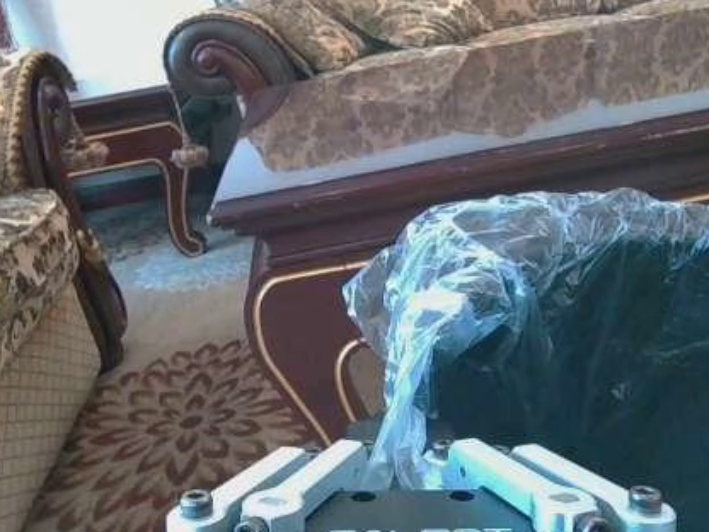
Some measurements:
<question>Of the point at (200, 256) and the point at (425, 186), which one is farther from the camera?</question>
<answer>point at (200, 256)</answer>
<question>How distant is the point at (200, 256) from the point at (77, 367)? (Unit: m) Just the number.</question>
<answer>0.77</answer>
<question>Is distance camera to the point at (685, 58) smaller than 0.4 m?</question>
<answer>No.</answer>
